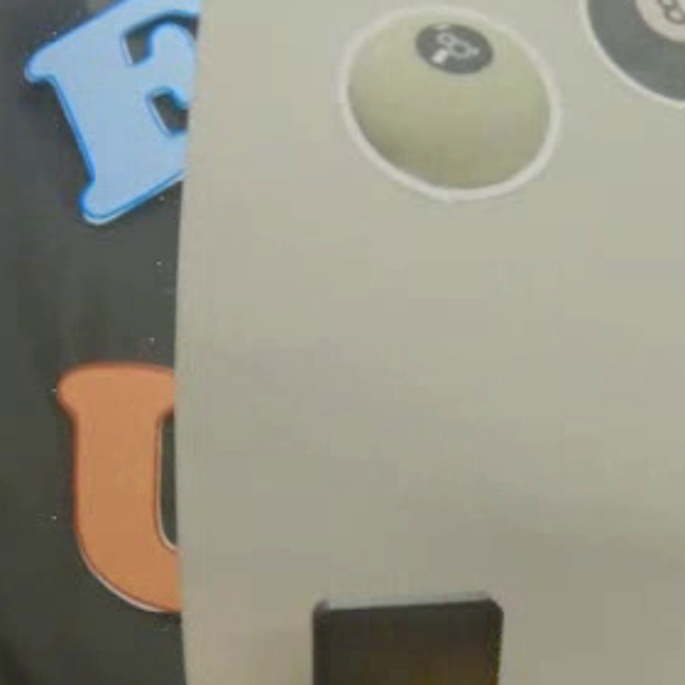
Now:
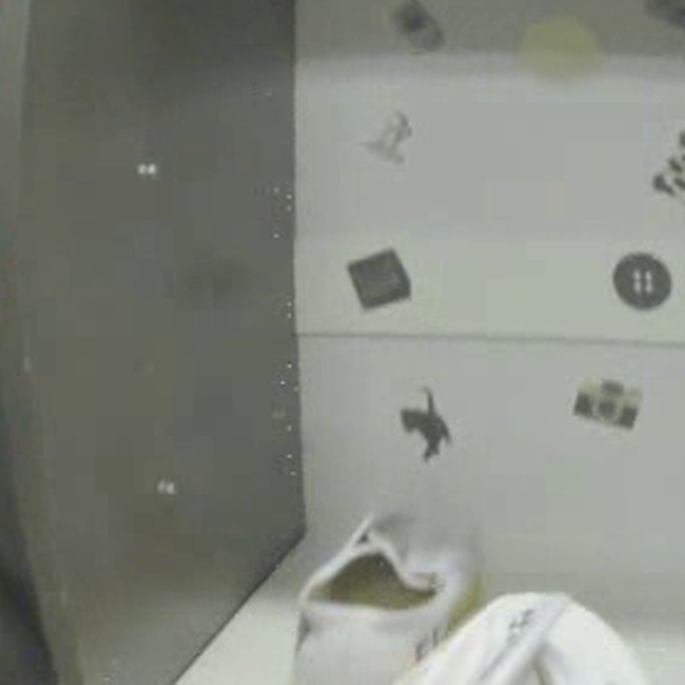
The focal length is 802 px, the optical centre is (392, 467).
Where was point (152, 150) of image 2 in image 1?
hidden
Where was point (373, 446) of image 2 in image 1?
hidden
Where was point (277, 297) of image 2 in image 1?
hidden
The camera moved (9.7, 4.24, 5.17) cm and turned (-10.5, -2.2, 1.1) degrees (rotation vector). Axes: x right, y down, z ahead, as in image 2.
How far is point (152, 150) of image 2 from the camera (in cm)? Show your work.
Match in image 1: hidden, so can't triangulate
Depth ≈ 31.9 cm
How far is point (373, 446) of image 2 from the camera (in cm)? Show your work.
Match in image 1: hidden, so can't triangulate
Depth ≈ 54.7 cm
